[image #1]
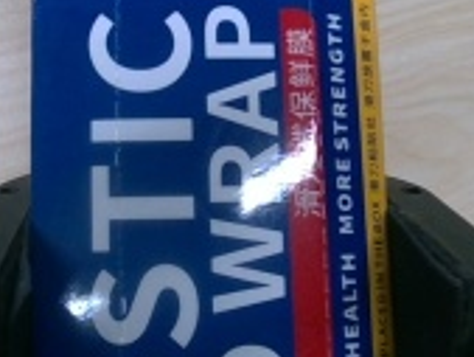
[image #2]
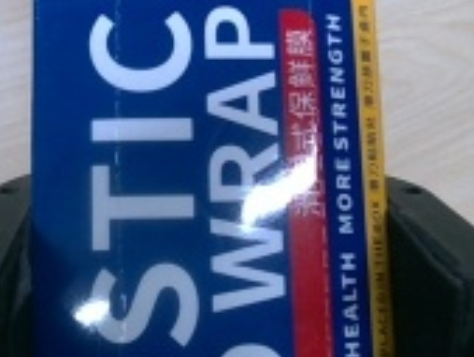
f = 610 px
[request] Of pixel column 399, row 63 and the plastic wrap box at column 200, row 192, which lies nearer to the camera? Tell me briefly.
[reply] The plastic wrap box at column 200, row 192 is closer.
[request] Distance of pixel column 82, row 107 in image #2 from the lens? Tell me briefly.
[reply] I'd say 0.085m.
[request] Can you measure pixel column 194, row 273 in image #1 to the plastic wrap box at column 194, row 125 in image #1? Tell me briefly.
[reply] Straight line: 0.021m.
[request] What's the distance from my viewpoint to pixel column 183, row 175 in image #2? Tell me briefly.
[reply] Close to 0.087m.
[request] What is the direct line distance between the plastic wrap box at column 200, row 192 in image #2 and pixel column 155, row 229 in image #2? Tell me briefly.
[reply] Close to 0.008m.
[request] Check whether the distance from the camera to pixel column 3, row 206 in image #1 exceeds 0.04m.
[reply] Yep.
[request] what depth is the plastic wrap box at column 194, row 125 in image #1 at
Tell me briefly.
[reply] 0.087m or so.
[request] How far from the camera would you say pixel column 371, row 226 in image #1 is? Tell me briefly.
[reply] Its depth is about 0.092m.
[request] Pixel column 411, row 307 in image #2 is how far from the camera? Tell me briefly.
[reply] I'd say 0.088m.
